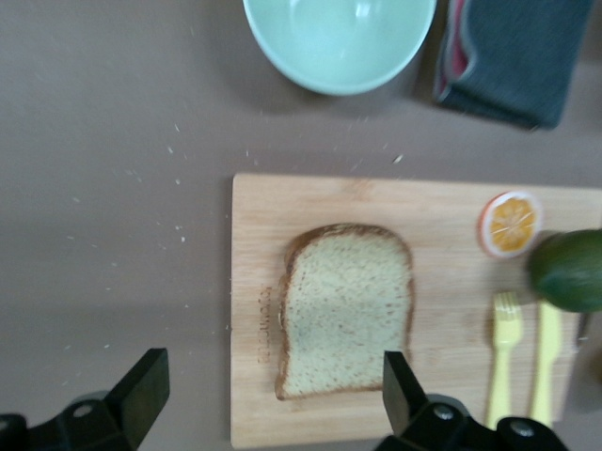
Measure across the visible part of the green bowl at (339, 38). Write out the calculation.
Physical size ≈ 9.8 cm
Edge pixels: (261, 47), (419, 47)
Size in the image = 419 - 261 = 158 px
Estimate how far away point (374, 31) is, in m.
0.25
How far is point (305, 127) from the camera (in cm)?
28.1
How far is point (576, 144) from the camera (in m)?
0.32
